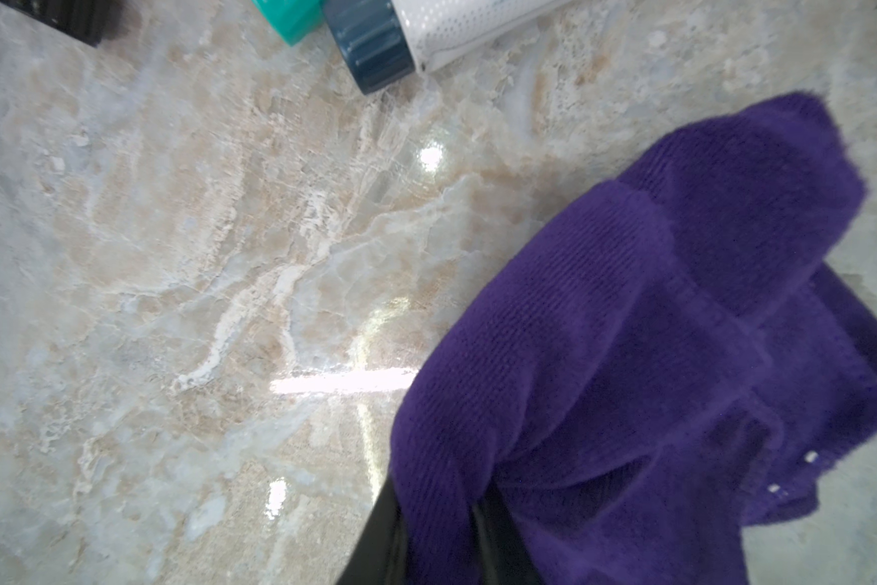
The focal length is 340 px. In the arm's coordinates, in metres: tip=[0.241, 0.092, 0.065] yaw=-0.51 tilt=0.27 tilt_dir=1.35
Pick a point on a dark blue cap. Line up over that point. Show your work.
Dark blue cap: at (360, 13)
Spot straight below the gripper: (451, 476)
Gap right in the picture: about -0.029 m
Gap up in the picture: about 0.119 m
Picture right, in the arm's axes = (cos(yaw), sin(yaw)) = (cos(-0.51), sin(-0.51)) = (0.873, -0.488)
Picture up, in the arm's axes = (-sin(yaw), cos(yaw)) = (0.488, 0.873)
Move = gap right * picture right + gap up * picture up = -0.029 * (0.873, -0.488) + 0.119 * (0.488, 0.873) = (0.033, 0.118) m
Goal = tip + move = (0.241, 0.092) + (0.033, 0.118) = (0.274, 0.210) m
Length of the move = sqrt(0.033^2 + 0.118^2) = 0.123 m
Lined up already (within 0.02 m)? 0.123 >= 0.02, so no
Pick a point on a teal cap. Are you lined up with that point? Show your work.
Teal cap: at (299, 17)
Spot straight below the gripper: (451, 476)
Gap right in the picture: about -0.051 m
Gap up in the picture: about 0.123 m
Picture right, in the arm's axes = (cos(yaw), sin(yaw)) = (cos(-0.51), sin(-0.51)) = (0.873, -0.488)
Picture up, in the arm's axes = (-sin(yaw), cos(yaw)) = (0.488, 0.873)
Move = gap right * picture right + gap up * picture up = -0.051 * (0.873, -0.488) + 0.123 * (0.488, 0.873) = (0.016, 0.132) m
Goal = tip + move = (0.241, 0.092) + (0.016, 0.132) = (0.257, 0.224) m
Length of the move = sqrt(0.016^2 + 0.132^2) = 0.133 m
Lined up (within 0.02 m)? 0.133 >= 0.02, so no
